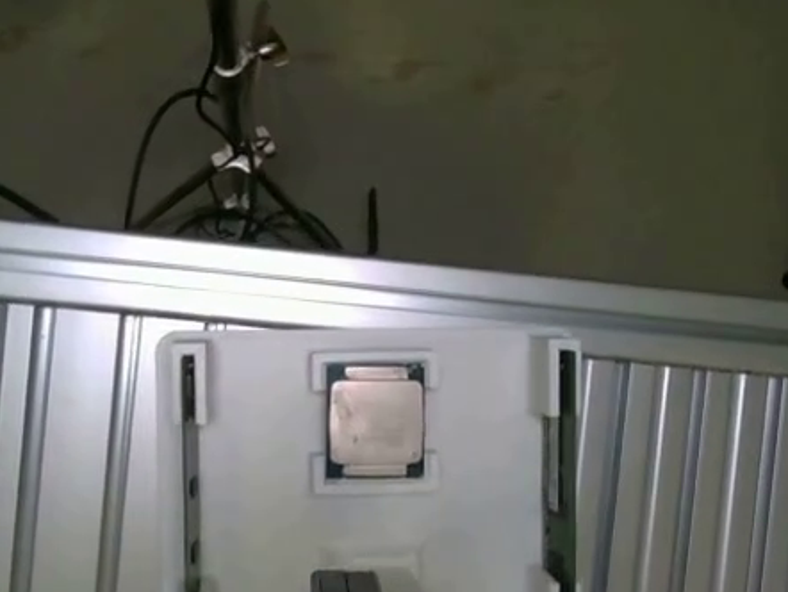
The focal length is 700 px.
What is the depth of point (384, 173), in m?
1.195
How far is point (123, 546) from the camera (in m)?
0.326
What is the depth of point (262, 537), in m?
0.324
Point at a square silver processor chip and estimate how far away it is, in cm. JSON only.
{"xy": [373, 402], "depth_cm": 31.4}
